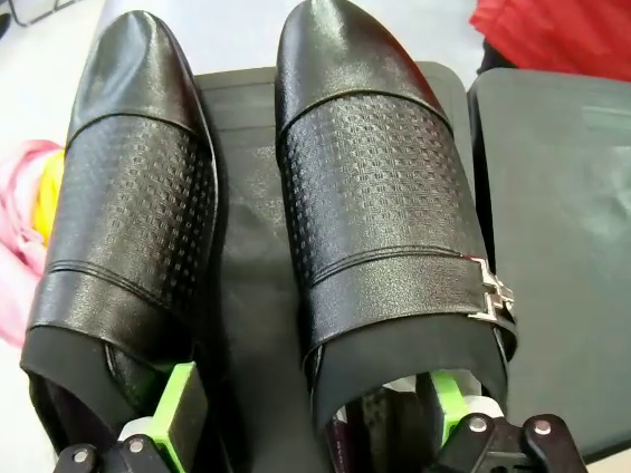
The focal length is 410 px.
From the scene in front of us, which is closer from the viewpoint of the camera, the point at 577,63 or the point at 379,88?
the point at 379,88

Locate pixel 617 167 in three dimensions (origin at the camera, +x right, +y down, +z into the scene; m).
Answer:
(0.187, -0.044, 0.200)

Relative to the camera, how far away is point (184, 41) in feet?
4.93

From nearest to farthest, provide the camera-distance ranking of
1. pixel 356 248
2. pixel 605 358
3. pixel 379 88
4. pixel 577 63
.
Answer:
1. pixel 356 248
2. pixel 379 88
3. pixel 605 358
4. pixel 577 63

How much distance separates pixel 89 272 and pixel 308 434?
0.15 meters

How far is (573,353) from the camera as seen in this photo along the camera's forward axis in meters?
0.20

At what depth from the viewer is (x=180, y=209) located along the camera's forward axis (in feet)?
0.52

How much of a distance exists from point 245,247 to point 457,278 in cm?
11.8

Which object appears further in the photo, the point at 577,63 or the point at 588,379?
the point at 577,63

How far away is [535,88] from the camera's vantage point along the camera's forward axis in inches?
7.95

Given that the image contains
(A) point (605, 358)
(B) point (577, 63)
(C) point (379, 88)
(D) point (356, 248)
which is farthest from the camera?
(B) point (577, 63)

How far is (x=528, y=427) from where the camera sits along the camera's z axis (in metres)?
0.09

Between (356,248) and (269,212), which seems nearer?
(356,248)

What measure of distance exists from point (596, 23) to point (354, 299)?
0.44 metres

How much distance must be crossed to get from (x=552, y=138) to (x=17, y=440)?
179.7cm

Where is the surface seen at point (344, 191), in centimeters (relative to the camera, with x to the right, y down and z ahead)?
(1.0, -1.6, 14.1)

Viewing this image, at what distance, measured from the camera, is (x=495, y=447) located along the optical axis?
8.4cm

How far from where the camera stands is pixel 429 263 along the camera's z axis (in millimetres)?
125

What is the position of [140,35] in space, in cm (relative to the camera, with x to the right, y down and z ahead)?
(-9.1, -10.6, 18.0)

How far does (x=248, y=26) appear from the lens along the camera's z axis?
149.9 cm

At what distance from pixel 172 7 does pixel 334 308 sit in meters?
1.92

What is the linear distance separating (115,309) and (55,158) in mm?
526

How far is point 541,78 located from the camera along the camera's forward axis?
0.662ft
